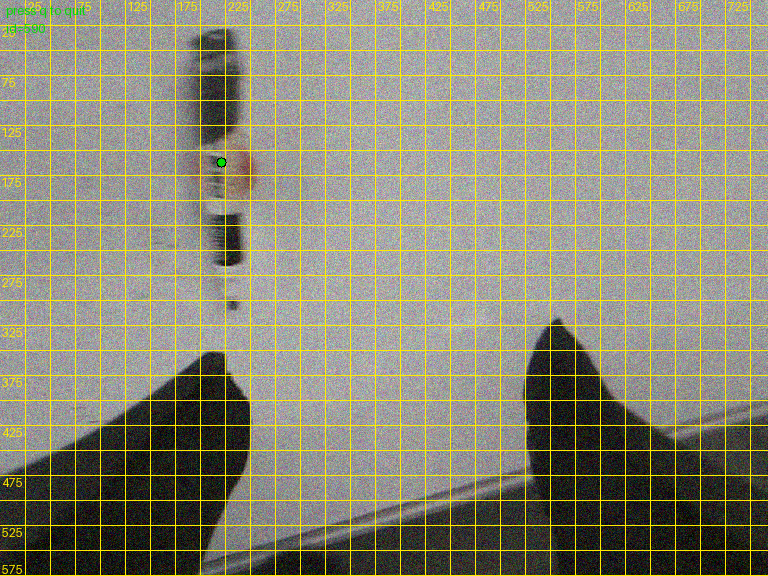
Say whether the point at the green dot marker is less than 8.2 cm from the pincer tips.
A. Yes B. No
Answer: B
